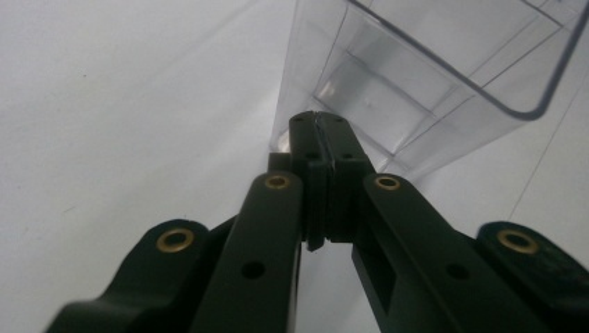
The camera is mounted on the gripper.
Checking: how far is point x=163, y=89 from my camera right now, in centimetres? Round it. 16 cm.
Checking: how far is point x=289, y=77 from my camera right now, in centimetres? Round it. 17 cm.
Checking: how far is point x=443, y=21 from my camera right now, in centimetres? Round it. 21 cm.
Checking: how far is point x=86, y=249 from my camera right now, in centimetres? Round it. 13 cm.
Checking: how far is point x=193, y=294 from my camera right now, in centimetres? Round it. 6 cm.
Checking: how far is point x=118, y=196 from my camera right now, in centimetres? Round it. 14 cm.
